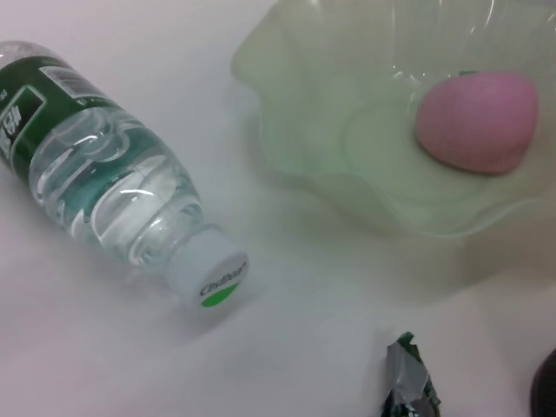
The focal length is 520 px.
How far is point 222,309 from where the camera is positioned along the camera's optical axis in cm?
24.2

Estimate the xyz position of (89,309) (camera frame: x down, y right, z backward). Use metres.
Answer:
(0.045, -0.088, -0.239)

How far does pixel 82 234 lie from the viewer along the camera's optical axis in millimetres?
227

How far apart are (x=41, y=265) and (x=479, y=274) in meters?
0.213

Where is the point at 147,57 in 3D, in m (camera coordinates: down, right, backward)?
(-0.107, -0.096, -0.373)

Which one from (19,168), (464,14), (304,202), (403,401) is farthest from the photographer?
(464,14)

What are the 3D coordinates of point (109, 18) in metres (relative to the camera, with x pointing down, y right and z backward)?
(-0.146, -0.133, -0.405)

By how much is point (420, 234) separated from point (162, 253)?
0.448ft

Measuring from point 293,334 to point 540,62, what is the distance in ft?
0.752

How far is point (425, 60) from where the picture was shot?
0.353 m

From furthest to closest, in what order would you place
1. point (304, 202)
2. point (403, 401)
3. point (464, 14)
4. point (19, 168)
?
point (464, 14) → point (304, 202) → point (19, 168) → point (403, 401)

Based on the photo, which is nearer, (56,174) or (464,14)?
(56,174)

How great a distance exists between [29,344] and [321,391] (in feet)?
0.411

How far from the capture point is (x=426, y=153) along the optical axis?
1.020ft

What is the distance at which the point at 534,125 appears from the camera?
0.284 m

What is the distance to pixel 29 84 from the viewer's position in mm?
247

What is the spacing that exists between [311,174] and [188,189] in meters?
0.090

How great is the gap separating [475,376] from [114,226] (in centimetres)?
16.6

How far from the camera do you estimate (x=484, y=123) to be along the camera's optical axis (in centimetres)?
27.4

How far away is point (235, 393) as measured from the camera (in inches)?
8.52

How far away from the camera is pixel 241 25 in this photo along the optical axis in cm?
40.9

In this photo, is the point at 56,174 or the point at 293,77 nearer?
the point at 56,174

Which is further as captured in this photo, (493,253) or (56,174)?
(493,253)
